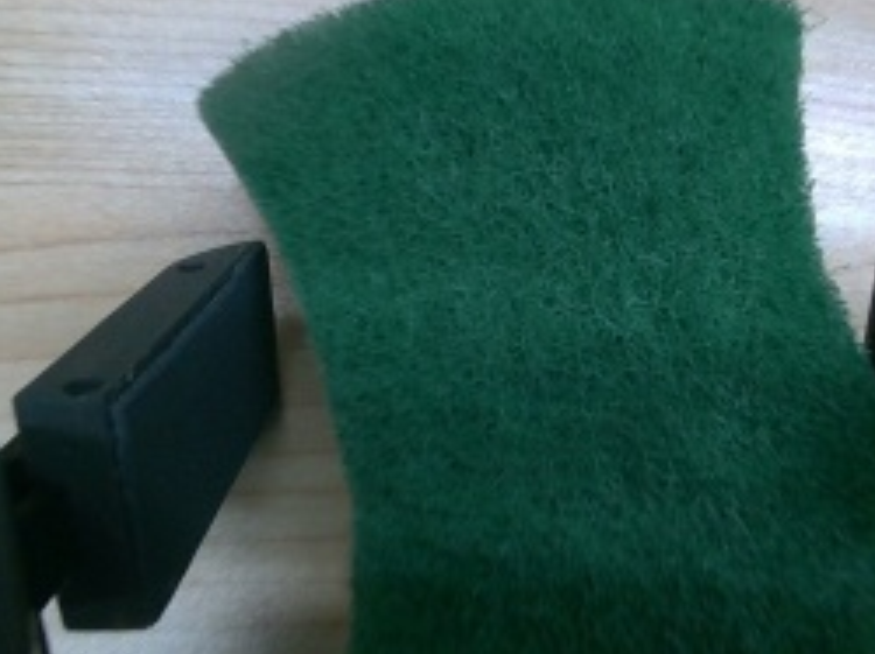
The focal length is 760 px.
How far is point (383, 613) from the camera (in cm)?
7.7
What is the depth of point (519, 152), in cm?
8.7
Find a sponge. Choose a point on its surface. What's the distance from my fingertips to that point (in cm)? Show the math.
Where the fingertips would meet: pixel (562, 292), depth ≈ 11.4 cm
Sponge: pixel (509, 138), depth ≈ 8.7 cm
Ahead = object depth - fingertip depth = 8.7 - 11.4 = -2.7 cm
Right of the fingertips ≈ -0.8 cm
Down from the fingertips ≈ -1.9 cm
Distance = √(ahead² + right² + down²) = √((-2.7)² + (-0.8)² + (-1.9)²) = 3.4 cm
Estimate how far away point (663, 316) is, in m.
0.084
